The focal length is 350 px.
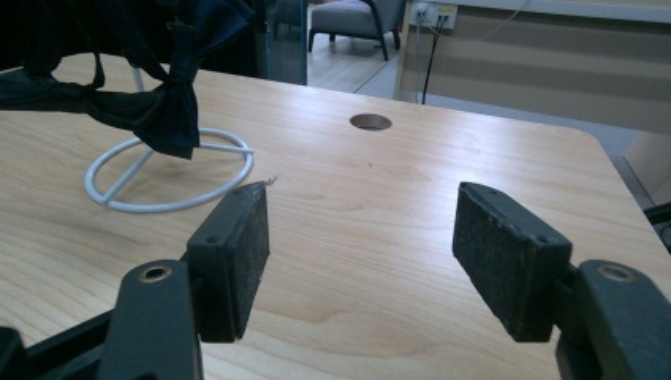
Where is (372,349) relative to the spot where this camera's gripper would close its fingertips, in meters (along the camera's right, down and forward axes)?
(0.010, 0.075, 0.062)

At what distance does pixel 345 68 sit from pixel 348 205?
2.865 meters

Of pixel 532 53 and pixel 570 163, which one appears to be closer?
pixel 570 163

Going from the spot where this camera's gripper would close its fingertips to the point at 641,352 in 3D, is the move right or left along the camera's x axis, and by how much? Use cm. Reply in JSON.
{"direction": "right", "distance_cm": 3.4}

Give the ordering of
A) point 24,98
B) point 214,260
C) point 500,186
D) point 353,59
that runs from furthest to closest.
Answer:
point 353,59 > point 500,186 > point 24,98 > point 214,260

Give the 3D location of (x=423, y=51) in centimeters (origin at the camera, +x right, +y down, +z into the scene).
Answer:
(35.5, -55.4, 137.6)

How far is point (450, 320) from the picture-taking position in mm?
189

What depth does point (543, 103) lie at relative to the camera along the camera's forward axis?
1.351 meters

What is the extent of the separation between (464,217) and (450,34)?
4.645 ft

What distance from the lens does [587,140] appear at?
386mm

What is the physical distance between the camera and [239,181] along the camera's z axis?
0.286 metres

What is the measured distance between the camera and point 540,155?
0.351m

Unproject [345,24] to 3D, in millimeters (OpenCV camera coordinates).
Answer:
(103, -1542, 3204)

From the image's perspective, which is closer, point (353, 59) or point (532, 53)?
point (532, 53)

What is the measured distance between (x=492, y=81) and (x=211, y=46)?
138.0 centimetres

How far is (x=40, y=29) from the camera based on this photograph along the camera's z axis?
0.187 m

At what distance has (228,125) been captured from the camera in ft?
1.227

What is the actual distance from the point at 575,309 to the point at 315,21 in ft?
11.694

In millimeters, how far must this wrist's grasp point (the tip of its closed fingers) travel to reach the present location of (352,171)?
199

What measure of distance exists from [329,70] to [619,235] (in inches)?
112.29

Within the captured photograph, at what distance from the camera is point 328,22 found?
10.589ft

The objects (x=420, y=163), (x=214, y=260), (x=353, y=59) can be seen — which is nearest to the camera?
(x=214, y=260)

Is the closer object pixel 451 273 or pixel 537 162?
pixel 451 273

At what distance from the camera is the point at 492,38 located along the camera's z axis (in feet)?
4.180

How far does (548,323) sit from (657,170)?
1.976m

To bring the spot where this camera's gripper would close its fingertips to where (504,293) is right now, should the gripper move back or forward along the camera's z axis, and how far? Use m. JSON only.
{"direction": "back", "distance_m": 0.034}

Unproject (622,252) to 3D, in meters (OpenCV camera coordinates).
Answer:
(0.202, 0.044, 0.239)
